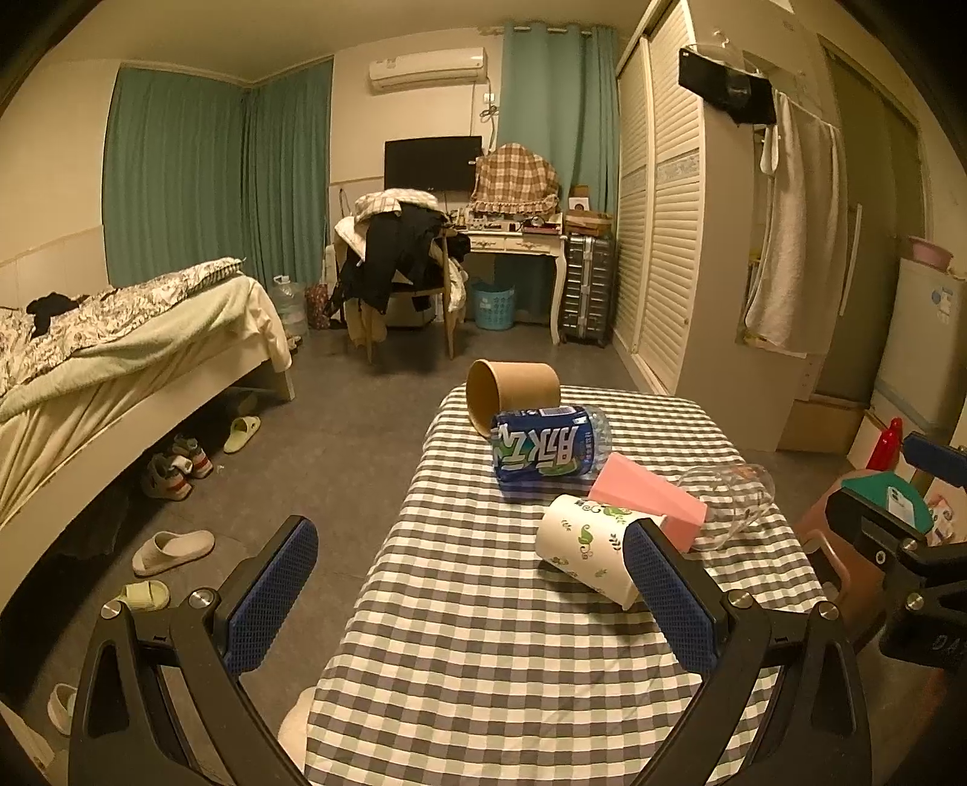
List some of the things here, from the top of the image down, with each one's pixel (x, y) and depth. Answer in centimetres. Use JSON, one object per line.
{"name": "white towel", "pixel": [347, 230], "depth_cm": 157.5}
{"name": "blue plastic basket", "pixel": [494, 305], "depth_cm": 247.9}
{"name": "black suitcase", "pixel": [587, 311], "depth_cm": 221.6}
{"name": "brown paper cup", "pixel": [492, 387], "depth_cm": 44.0}
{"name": "beige slipper", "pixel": [243, 428], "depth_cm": 133.6}
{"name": "blue labeled plastic bottle", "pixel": [560, 441], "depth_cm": 32.8}
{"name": "sneaker", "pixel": [189, 448], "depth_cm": 103.9}
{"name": "sneaker", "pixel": [160, 479], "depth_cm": 92.1}

